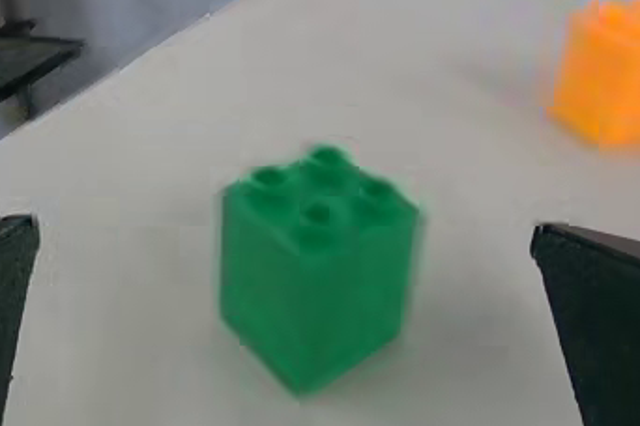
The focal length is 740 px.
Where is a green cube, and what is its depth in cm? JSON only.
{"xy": [319, 262], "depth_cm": 14.7}
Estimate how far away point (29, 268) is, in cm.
9.9
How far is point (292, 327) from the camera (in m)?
0.157
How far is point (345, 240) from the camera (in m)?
0.152
